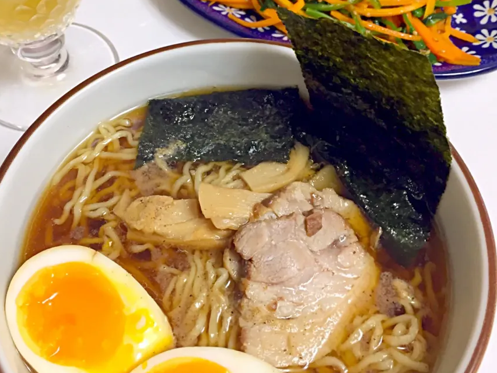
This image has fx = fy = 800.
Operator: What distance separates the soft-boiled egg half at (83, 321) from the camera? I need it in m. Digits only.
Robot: 0.268
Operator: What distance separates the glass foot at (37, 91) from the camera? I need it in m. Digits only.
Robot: 0.347
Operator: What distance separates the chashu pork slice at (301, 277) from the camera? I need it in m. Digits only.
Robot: 0.286
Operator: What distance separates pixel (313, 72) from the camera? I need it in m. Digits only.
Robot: 0.291
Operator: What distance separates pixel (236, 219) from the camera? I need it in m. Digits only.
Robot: 0.298
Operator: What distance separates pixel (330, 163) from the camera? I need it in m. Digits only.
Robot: 0.312
